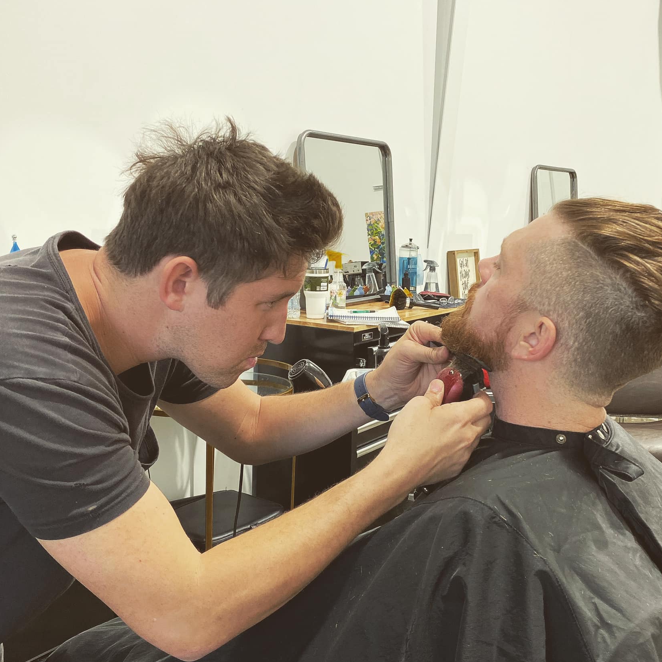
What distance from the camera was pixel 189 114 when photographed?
281 centimetres

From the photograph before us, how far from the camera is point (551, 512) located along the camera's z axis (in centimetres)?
109

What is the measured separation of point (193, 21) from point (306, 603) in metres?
2.42

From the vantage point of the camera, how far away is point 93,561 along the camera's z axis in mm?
916

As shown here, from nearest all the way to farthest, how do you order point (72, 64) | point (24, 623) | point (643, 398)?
point (24, 623)
point (72, 64)
point (643, 398)

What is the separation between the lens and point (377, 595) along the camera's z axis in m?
1.08

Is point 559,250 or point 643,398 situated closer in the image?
point 559,250

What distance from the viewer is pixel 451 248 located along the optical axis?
447 centimetres

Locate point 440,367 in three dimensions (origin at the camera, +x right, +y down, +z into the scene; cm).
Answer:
(24, 8, 149)

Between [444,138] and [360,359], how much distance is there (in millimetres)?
1953

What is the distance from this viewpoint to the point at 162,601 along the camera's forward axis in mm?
939

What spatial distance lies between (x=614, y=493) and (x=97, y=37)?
2273 millimetres

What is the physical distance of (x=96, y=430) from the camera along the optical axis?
94 centimetres

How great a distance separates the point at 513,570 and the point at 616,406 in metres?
2.39

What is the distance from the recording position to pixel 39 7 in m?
2.28

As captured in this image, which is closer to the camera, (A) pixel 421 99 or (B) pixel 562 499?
(B) pixel 562 499

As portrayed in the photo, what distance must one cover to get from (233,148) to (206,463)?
5.53 ft

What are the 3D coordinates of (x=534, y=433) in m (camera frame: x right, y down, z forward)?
(0.37, 0.19, 1.25)

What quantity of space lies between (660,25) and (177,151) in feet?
23.3

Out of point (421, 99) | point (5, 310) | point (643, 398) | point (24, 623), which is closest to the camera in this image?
point (5, 310)

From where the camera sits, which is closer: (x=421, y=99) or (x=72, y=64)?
(x=72, y=64)

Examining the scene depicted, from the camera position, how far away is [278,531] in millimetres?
1066

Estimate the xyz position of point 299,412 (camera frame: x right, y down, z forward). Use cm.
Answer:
(-7, 19, 160)
